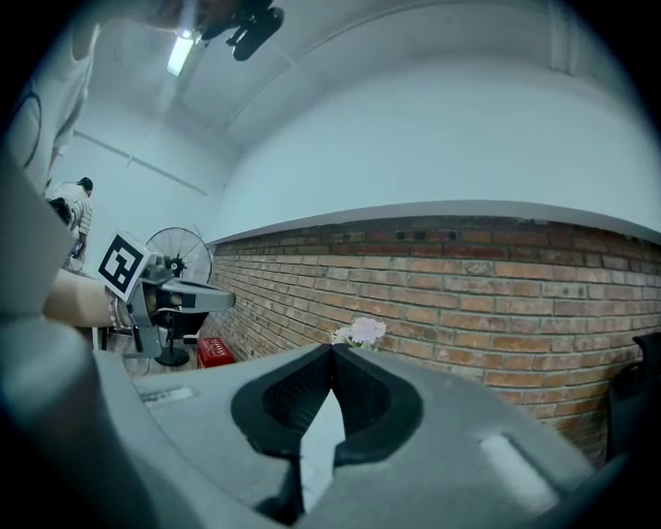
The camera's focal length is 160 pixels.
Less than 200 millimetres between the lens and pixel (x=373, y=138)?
nope
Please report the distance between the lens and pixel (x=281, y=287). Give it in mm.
901 millimetres
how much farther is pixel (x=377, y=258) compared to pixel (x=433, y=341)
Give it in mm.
189 millimetres
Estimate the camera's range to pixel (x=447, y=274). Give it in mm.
465 millimetres
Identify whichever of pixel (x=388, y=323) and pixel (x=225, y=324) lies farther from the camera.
pixel (x=225, y=324)
